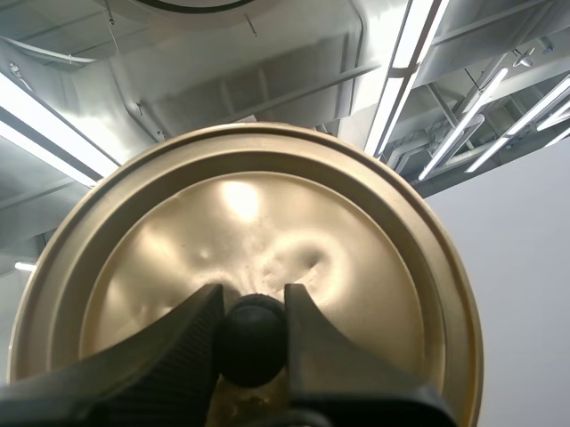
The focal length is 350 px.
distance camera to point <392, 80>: 1.53 m
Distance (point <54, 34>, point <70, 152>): 0.50 m
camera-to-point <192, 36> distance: 1.34 m
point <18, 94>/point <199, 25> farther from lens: point <199, 25>
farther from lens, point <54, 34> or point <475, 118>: point <475, 118>
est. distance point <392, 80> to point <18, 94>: 1.39 m
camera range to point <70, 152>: 1.39 m
